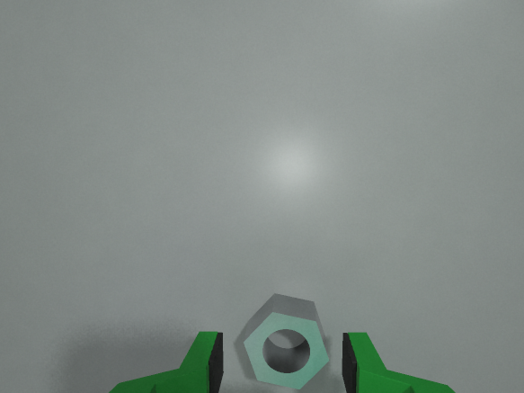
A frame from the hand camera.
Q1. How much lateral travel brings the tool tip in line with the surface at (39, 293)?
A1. For the surface at (39, 293): 13.9 centimeters left.

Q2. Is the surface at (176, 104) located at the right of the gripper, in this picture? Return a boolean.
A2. False

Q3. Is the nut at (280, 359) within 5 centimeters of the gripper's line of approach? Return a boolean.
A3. True

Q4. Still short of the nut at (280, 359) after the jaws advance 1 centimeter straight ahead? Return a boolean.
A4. True

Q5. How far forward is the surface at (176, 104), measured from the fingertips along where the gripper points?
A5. The surface at (176, 104) is 3.4 centimeters ahead.

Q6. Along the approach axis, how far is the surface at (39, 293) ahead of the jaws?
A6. Estimated 3.7 centimeters.

